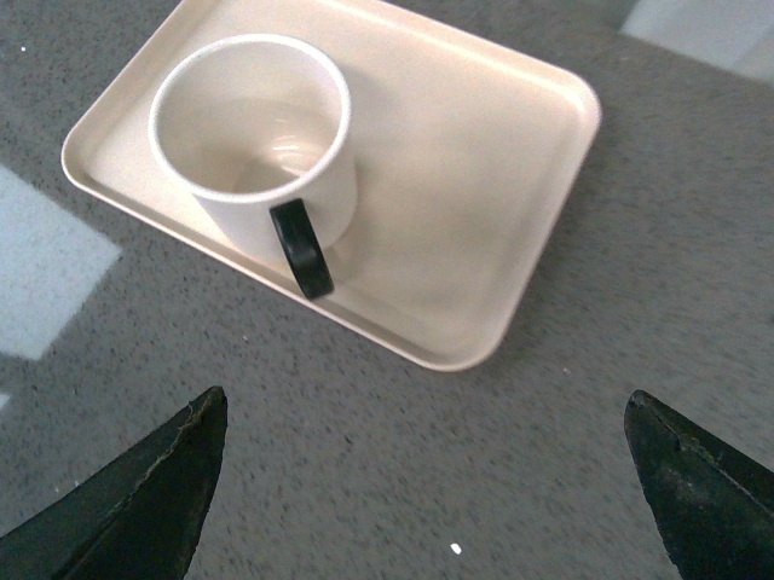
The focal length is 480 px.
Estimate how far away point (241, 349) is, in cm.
27.8
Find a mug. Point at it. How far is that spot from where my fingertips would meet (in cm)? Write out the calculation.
Where the fingertips would meet: at (425, 403), depth ≈ 10.0 cm
Mug: at (250, 115), depth ≈ 26.8 cm
Forward = object depth - fingertip depth = 26.8 - 10.0 = 16.8 cm
Right of the fingertips ≈ -8.4 cm
Down from the fingertips ≈ -12.3 cm
Total distance = √(forward² + right² + down²) = √(16.8² + (-8.4)² + (-12.3)²) = 22.5 cm
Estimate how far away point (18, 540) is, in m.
0.06
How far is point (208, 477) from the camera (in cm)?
9.0
